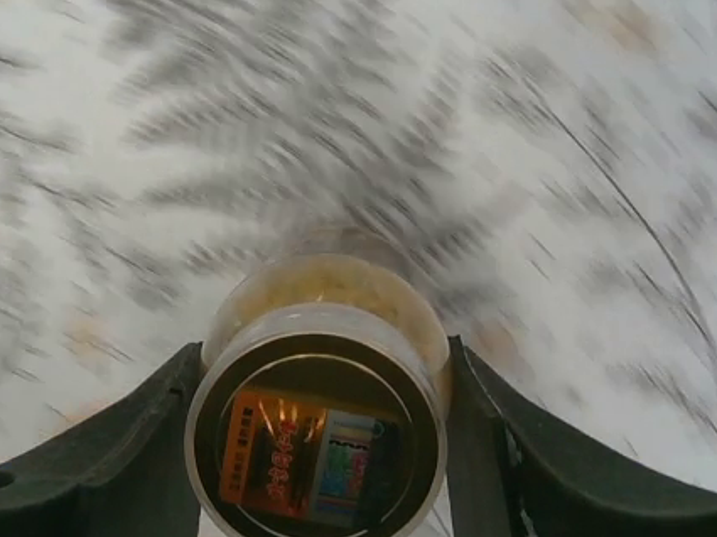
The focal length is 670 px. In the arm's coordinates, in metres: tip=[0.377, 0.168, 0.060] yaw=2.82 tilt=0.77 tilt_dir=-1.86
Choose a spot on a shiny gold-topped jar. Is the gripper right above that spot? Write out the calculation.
Shiny gold-topped jar: pixel (319, 448)
Spot straight below the gripper: (330, 359)
Offset right in the picture ≈ 0.001 m
Offset up in the picture ≈ -0.002 m
Picture right, in the arm's axes = (cos(yaw), sin(yaw)) = (cos(2.82), sin(2.82)) = (-0.949, 0.316)
Picture up, in the arm's axes = (-sin(yaw), cos(yaw)) = (-0.316, -0.949)
Move = offset right × picture right + offset up × picture up = 0.001 × (-0.949, 0.316) + (-0.002) × (-0.316, -0.949) = (0.000, 0.002) m
Goal = tip + move = (0.377, 0.168) + (0.000, 0.002) = (0.377, 0.170) m
Distance to move = √(0.000² + 0.002²) = 0.002 m
Lined up (within 0.02 m)? 0.002 < 0.02, so yes
